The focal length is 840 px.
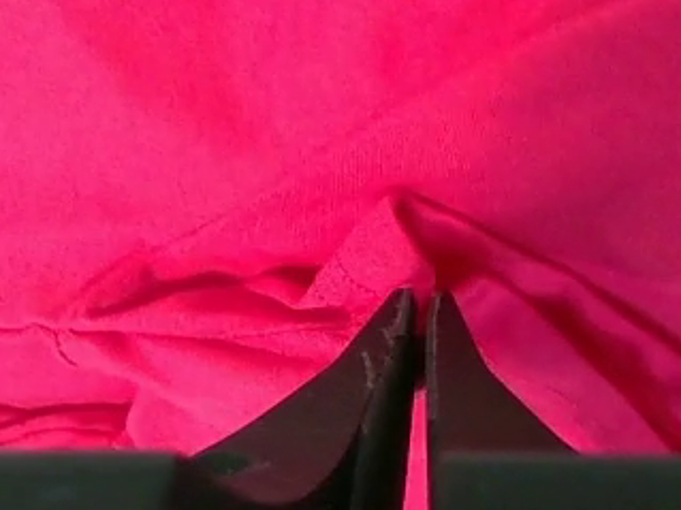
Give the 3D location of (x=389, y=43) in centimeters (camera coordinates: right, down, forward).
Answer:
(0.9, -3.8, 14.8)

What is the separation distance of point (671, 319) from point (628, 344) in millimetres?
10

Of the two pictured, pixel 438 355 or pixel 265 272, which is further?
pixel 265 272

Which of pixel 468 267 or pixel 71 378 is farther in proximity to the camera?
pixel 71 378

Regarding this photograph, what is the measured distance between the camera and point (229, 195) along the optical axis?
0.169m

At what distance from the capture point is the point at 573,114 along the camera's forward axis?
0.473 feet

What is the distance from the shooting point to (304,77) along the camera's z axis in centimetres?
15.5

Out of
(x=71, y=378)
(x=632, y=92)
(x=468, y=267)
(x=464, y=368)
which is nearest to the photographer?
(x=464, y=368)

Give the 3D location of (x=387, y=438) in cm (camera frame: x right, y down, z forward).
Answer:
(0.6, 2.2, 10.1)

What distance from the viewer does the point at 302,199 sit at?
0.164 metres

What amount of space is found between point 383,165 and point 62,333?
0.274ft

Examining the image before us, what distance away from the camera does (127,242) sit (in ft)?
0.592

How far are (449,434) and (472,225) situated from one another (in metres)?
0.076

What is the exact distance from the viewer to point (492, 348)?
16.6cm

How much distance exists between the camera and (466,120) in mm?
149

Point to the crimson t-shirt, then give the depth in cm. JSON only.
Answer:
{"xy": [396, 20], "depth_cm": 14.6}

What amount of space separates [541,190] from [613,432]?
0.056 metres

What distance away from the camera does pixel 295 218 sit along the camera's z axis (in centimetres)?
16.6
